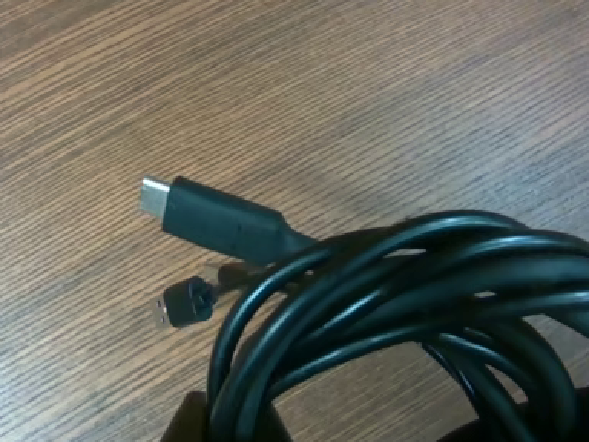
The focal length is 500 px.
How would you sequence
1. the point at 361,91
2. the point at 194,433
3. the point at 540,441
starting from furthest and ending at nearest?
the point at 361,91 → the point at 540,441 → the point at 194,433

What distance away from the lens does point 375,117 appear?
235 millimetres

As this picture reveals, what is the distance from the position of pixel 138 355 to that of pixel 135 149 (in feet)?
0.286

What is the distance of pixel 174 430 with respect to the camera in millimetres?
73

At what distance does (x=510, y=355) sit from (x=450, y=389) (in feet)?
0.462

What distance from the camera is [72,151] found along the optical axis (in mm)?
204

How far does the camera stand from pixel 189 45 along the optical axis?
222 millimetres

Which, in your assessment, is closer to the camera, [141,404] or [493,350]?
[493,350]

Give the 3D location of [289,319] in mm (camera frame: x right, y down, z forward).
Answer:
(-1, 16, 78)

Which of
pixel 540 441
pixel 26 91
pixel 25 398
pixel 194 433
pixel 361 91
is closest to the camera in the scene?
pixel 194 433

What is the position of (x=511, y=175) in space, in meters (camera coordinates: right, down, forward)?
(0.099, -0.020, 0.244)

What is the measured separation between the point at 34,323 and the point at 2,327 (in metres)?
0.013

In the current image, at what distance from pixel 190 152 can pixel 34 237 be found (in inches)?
2.95

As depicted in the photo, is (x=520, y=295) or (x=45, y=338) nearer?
(x=520, y=295)

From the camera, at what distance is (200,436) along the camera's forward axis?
2.81 inches

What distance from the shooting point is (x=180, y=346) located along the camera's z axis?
0.200 metres

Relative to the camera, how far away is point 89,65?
8.32 inches

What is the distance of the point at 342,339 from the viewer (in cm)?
8.3

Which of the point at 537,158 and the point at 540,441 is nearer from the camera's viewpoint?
the point at 540,441

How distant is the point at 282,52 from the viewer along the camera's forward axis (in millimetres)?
231

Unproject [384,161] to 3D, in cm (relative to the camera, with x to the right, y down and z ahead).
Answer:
(3.9, -2.6, 23.2)

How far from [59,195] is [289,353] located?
0.158 metres
